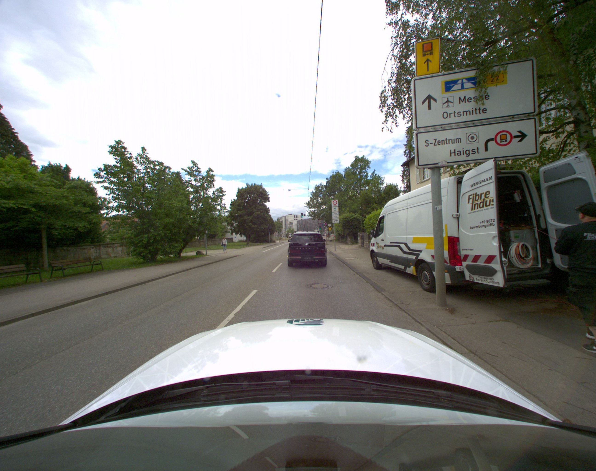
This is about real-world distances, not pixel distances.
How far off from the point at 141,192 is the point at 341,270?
1303 centimetres

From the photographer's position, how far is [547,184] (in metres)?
4.13

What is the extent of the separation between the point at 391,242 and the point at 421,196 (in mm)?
2058

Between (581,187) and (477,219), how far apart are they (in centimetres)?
153

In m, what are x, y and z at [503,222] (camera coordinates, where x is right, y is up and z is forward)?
(4.51, 0.27, 4.99)

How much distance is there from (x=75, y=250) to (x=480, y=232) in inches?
922

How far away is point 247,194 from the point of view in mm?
40619

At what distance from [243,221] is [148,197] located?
31.4 meters

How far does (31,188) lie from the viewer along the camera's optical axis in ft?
34.7

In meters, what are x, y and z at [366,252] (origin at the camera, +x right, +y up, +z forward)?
(4.47, -1.28, 15.53)

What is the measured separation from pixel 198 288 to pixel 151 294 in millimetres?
1398

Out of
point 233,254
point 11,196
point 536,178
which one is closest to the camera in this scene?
point 536,178

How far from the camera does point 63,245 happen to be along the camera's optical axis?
597 inches

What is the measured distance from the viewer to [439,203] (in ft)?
15.7

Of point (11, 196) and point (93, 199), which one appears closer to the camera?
point (11, 196)

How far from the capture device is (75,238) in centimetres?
1610

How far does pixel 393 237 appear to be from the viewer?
7019mm

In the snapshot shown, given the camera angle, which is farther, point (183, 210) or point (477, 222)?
point (183, 210)

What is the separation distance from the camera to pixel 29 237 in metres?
12.3

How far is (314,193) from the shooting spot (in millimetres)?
42867

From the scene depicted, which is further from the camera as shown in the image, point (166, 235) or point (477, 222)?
point (166, 235)

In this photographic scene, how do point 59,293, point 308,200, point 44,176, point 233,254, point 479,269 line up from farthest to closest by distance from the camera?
1. point 308,200
2. point 233,254
3. point 44,176
4. point 59,293
5. point 479,269

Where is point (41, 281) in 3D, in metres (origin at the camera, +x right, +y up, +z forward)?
(-10.89, -1.95, 9.33)
